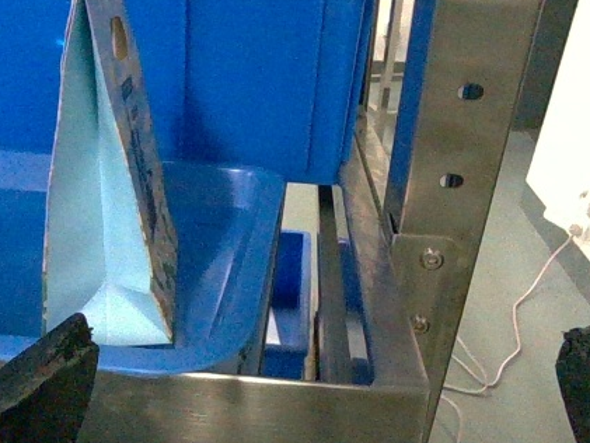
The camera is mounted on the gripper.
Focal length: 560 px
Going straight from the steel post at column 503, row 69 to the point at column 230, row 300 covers 6.7 inches.
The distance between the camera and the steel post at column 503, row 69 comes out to 10.6 inches.
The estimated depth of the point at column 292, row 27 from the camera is 15.8 inches.
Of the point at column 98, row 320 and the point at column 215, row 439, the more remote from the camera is the point at column 98, row 320.
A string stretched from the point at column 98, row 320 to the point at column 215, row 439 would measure 3.0 inches.
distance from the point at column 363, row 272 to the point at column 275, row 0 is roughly 8.6 inches
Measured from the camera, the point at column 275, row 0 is 15.5 inches away.
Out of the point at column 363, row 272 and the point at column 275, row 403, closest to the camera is the point at column 275, row 403.
